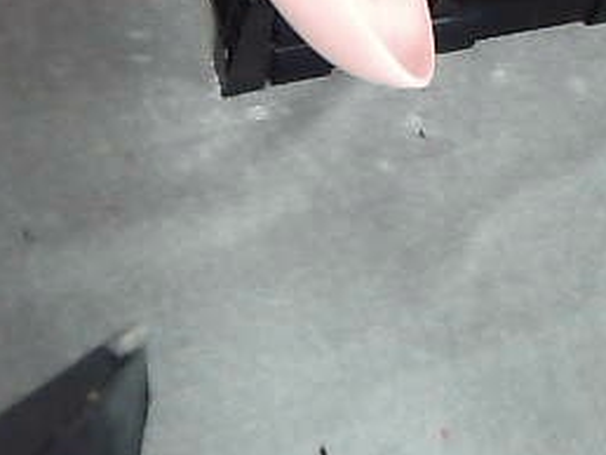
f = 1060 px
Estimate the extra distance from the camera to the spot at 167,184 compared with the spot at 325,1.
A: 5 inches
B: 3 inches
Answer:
A
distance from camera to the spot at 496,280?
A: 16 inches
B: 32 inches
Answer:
A
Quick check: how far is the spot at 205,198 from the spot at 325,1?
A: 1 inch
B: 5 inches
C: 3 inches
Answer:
B
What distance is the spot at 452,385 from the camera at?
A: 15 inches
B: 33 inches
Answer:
A
